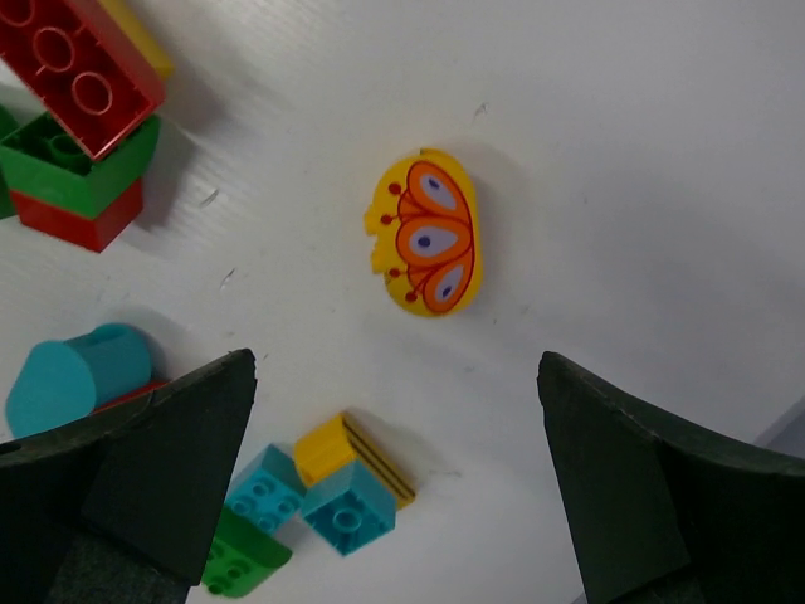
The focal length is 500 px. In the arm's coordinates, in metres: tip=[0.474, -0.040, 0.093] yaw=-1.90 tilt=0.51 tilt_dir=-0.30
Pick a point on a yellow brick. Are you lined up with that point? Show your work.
Yellow brick: pixel (340, 441)
Going straight down, the gripper lands at: (402, 301)
Error right in the picture: about -0.032 m
Error up in the picture: about -0.077 m
Picture right, in the arm's axes = (cos(yaw), sin(yaw)) = (cos(-1.90), sin(-1.90)) = (-0.323, -0.946)
Picture up, in the arm's axes = (-sin(yaw), cos(yaw)) = (0.946, -0.323)
Move = error right * picture right + error up * picture up = -0.032 * (-0.323, -0.946) + (-0.077) * (0.946, -0.323) = (-0.063, 0.055) m
Goal = tip + move = (0.474, -0.040) + (-0.063, 0.055) = (0.411, 0.015) m
Length of the move = sqrt((-0.063)^2 + 0.055^2) = 0.084 m
Lined up (within 0.02 m)? 0.084 >= 0.02, so no
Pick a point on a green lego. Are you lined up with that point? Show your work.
Green lego: pixel (244, 556)
Going straight down, the gripper lands at: (402, 301)
Error right in the picture: about -0.080 m
Error up in the picture: about -0.134 m
Picture right, in the arm's axes = (cos(yaw), sin(yaw)) = (cos(-1.90), sin(-1.90)) = (-0.323, -0.946)
Picture up, in the arm's axes = (-sin(yaw), cos(yaw)) = (0.946, -0.323)
Move = error right * picture right + error up * picture up = -0.080 * (-0.323, -0.946) + (-0.134) * (0.946, -0.323) = (-0.101, 0.119) m
Goal = tip + move = (0.474, -0.040) + (-0.101, 0.119) = (0.373, 0.079) m
Length of the move = sqrt((-0.101)^2 + 0.119^2) = 0.156 m
Lined up (within 0.02 m)? 0.156 >= 0.02, so no
